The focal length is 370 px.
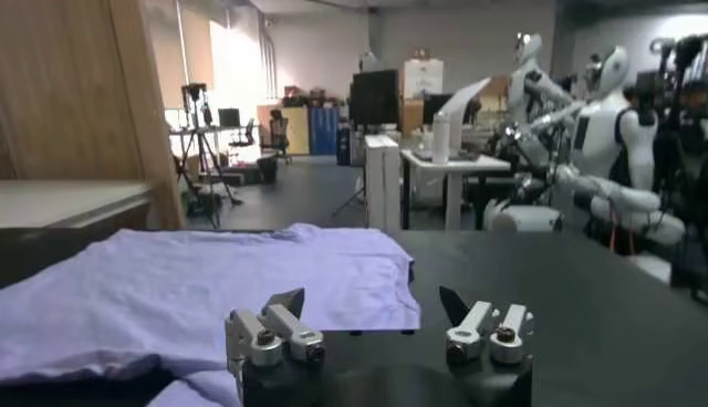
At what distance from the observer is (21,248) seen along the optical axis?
623mm

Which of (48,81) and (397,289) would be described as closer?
(397,289)

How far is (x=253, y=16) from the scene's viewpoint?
196.36 inches

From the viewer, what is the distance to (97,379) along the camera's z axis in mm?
323

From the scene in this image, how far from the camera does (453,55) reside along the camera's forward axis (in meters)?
5.00

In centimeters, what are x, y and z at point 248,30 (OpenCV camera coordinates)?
(-150.7, -245.1, 503.3)

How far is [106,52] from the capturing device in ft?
4.52

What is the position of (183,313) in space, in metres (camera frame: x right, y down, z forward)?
(-0.193, 0.117, 0.402)

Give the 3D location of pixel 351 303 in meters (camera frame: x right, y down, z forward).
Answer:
(-0.007, 0.104, 0.399)

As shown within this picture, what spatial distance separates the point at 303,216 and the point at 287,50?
327.8cm

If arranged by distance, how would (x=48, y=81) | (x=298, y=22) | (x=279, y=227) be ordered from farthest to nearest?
(x=298, y=22), (x=279, y=227), (x=48, y=81)

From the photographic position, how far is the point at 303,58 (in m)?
5.17

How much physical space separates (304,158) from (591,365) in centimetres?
461.0

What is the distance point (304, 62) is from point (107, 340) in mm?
5328

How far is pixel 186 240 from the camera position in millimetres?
593

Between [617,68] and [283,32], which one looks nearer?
[617,68]

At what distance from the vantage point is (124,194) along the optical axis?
112.4cm

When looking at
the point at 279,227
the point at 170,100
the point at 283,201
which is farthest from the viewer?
the point at 170,100

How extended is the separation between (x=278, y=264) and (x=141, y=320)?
169mm

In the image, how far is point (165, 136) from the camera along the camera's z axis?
120.7 centimetres

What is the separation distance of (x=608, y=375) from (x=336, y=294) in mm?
260

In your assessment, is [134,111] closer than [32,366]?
No

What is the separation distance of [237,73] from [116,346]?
17.831ft
